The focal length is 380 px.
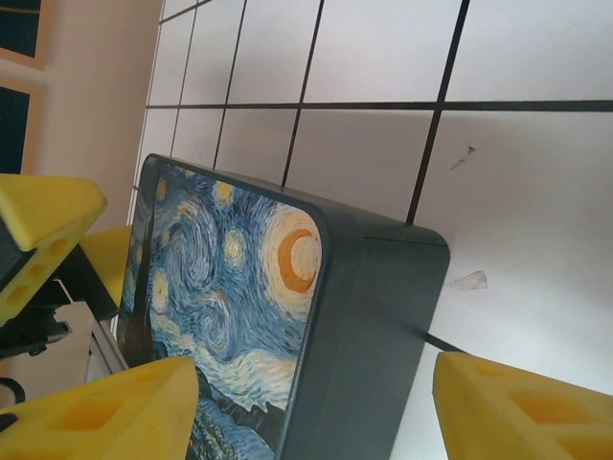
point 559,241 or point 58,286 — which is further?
point 58,286

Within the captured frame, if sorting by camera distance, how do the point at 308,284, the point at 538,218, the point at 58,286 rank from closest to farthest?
the point at 308,284 → the point at 538,218 → the point at 58,286

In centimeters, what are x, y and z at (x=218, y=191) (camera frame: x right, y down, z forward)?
(-3.6, -1.8, 15.7)

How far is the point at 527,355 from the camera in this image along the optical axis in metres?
0.135

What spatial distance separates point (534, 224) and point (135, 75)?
51.7 centimetres

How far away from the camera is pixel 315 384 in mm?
117

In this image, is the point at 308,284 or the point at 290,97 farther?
the point at 290,97

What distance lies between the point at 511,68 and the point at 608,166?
2.06 inches

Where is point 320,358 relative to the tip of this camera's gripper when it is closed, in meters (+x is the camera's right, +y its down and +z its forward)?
(0.002, 0.003, 0.022)

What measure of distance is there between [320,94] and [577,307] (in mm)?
171

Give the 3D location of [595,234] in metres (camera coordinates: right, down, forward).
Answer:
(0.095, 0.000, 0.123)

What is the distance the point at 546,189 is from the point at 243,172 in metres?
0.204

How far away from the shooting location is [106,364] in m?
0.492

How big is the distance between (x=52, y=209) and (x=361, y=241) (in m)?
0.122

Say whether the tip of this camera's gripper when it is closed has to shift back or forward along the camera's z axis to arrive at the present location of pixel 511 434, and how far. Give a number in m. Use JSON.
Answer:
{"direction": "back", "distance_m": 0.035}

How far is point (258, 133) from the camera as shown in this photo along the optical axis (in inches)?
10.82

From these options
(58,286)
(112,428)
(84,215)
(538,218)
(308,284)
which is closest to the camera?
(112,428)

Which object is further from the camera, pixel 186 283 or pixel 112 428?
pixel 186 283

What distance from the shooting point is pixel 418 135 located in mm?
176

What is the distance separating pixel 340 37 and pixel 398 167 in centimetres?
9.2

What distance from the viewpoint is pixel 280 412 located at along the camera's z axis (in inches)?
4.66

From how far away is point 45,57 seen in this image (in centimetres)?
45.3

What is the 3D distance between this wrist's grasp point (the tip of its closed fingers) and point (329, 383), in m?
0.032

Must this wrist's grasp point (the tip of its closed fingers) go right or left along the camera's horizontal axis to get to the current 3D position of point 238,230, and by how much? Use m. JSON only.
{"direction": "left", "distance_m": 0.028}

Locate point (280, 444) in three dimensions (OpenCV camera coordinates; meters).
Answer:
(-0.008, 0.065, 0.117)

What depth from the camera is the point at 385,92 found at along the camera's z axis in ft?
0.628

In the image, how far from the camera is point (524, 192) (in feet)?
0.459
